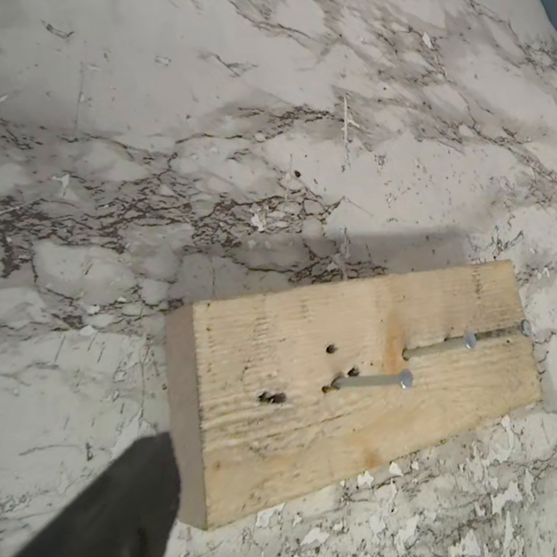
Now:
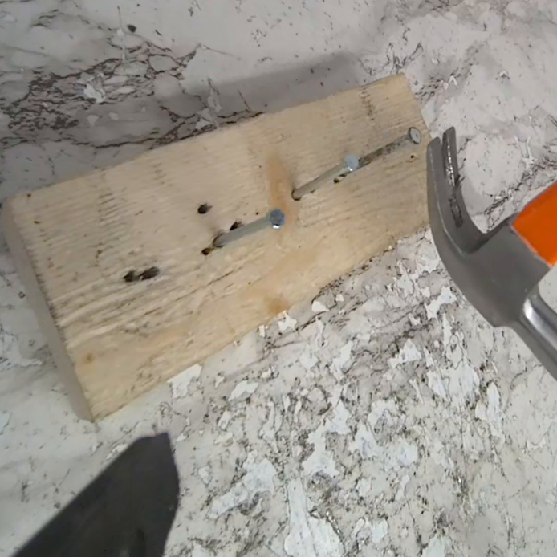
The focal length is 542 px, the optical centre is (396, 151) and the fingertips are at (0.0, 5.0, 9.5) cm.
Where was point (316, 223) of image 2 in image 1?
[418, 386]
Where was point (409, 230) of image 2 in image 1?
[495, 413]
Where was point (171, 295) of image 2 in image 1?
[291, 424]
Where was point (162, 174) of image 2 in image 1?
[306, 309]
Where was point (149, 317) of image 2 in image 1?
[270, 440]
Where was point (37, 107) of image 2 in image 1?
[215, 225]
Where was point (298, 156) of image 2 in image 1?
[413, 318]
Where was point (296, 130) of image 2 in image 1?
[415, 293]
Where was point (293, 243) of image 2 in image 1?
[395, 401]
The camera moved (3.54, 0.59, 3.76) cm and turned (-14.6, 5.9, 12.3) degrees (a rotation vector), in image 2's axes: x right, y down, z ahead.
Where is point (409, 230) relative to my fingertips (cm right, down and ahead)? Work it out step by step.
Match in image 1: (495, 413)
Lens distortion: small
Corrected for the turn = (495, 413) rotated by (14.6, -5.9, -12.3) degrees = (467, 238)
Disparity in x = 467 - 409 = 58 px
Pixels from centre = 467 - 396 = 71 px
Depth = (focal length × move right - pixels from centre × move ahead) / disparity = (542 × 3.54 - 71 × 3.76) / 58 = (1918.68 - 266.96) / 58 = 1651.72 / 58 = 28.5 cm
Right of the camera ≈ 0.7 cm
Down from the camera ≈ 3.9 cm
From the fingertips = (right, down, depth) - fingertips = (0.7, 3.9, 28.5) - (0.0, 5.0, 9.5) = (0.7, -1.1, 19.0) cm
If I closed now, would that point be between the fingertips? no
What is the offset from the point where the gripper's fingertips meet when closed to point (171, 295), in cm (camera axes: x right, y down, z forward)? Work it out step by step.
Match in image 1: (291, 424)
Lens distortion: small
Corrected for the turn = (291, 424) rotated by (14.6, -5.9, -12.3) degrees = (287, 292)
Disparity in x = 287 - 171 = 116 px
Pixels from centre = 287 - 396 = -109 px
Depth = (focal length × move right - pixels from centre × move ahead) / disparity = (542 × 3.54 - (-109) × 3.76) / 116 = (1918.68 - (-409.84)) / 116 = 2328.52 / 116 = 20.1 cm
Right of the camera ≈ -8.4 cm
Down from the camera ≈ 5.0 cm
From the fingertips = (right, down, depth) - fingertips = (-8.4, 5.0, 20.1) - (0.0, 5.0, 9.5) = (-8.4, 0.0, 10.6) cm
If I closed now, would that point be between the fingertips? no
